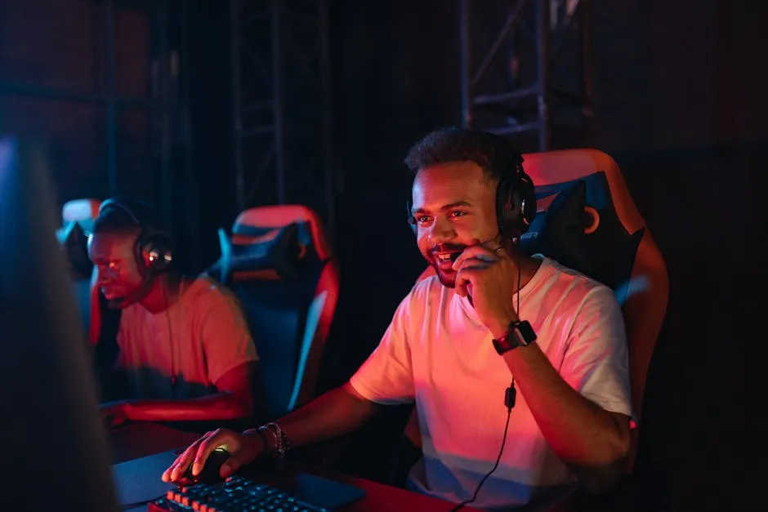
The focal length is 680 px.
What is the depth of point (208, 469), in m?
1.017
